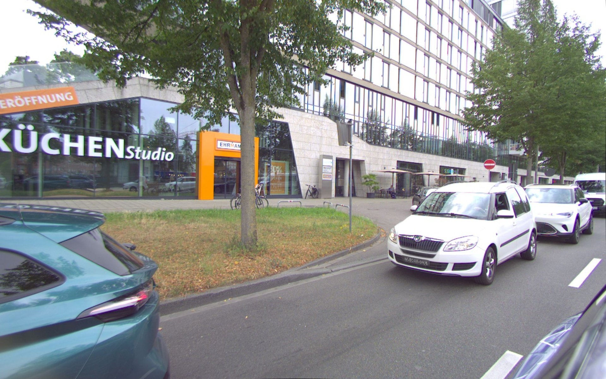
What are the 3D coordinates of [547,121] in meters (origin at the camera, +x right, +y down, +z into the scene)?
(13.14, -3.25, 16.53)

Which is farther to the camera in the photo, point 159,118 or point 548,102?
point 159,118

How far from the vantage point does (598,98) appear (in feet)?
53.2

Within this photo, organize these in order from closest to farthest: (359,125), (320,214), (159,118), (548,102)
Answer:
(320,214), (548,102), (359,125), (159,118)

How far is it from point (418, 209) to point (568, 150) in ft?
92.4

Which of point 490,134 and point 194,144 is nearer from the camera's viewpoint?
point 194,144

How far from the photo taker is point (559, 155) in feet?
86.6

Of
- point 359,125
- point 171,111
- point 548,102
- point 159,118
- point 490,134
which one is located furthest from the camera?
point 159,118

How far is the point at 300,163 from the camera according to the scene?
24111 millimetres

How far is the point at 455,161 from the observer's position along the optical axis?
41.9 meters

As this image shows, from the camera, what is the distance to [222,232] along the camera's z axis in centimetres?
797

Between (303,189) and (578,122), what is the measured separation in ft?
55.7

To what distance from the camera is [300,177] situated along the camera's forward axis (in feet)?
79.2

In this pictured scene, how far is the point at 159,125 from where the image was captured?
40.8 meters

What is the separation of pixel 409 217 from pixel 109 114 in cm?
2523

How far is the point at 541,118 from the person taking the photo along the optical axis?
1678 cm

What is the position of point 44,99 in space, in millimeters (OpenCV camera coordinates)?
(-11624, -3781, 14340)

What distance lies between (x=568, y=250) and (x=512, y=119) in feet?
49.4

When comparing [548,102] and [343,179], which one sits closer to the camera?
[548,102]

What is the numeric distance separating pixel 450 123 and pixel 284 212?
35951 millimetres

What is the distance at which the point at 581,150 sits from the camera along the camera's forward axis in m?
26.1

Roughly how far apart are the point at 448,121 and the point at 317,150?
80.0ft

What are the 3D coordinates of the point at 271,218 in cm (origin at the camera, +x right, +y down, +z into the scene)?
(-94, 106, 1059)
